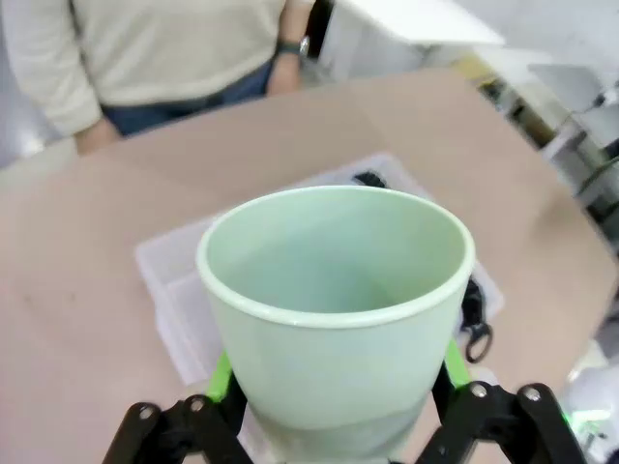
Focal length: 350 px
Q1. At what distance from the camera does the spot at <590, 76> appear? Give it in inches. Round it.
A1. 64 in

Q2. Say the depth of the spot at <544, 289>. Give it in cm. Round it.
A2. 44 cm

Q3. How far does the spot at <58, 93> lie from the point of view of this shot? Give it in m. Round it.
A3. 0.37 m

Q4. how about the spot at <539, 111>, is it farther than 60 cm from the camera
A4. Yes

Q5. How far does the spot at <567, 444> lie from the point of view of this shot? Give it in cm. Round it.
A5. 6 cm

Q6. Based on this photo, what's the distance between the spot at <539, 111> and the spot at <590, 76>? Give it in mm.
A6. 1024 mm

